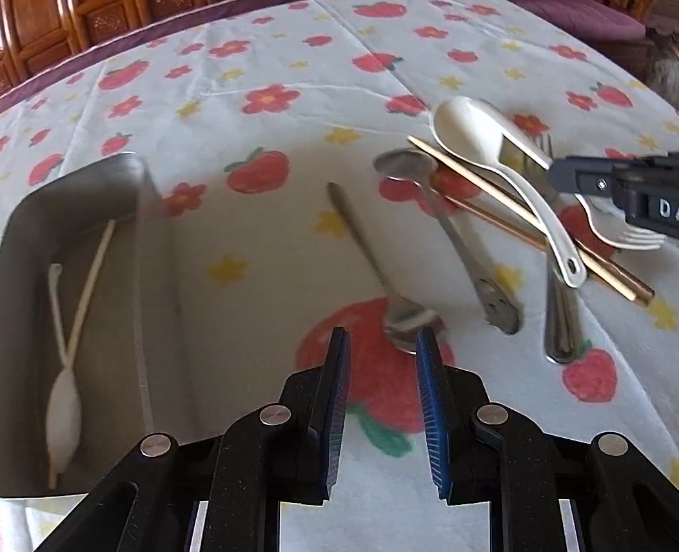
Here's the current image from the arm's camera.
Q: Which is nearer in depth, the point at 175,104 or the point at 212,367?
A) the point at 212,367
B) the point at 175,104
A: A
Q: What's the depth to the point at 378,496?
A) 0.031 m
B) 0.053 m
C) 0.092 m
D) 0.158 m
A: D
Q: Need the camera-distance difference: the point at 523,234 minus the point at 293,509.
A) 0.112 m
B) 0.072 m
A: B
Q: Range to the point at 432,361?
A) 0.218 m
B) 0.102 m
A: B
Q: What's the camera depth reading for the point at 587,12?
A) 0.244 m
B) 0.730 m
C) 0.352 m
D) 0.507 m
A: B
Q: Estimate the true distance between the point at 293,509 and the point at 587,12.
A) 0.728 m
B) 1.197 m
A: B
